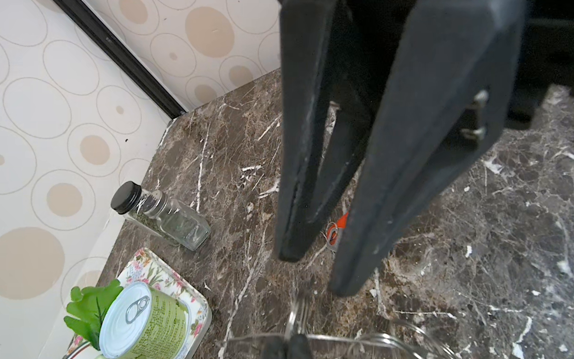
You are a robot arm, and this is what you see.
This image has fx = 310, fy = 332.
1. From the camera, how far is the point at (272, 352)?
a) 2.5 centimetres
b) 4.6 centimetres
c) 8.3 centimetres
c)
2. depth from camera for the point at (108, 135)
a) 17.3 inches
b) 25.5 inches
b)
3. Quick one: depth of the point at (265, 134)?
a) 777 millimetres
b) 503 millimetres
b)
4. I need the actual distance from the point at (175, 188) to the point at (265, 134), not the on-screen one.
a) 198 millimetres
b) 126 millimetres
a)
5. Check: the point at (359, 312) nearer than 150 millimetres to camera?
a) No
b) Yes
a)
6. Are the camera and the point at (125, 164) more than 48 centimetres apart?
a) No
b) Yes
b)
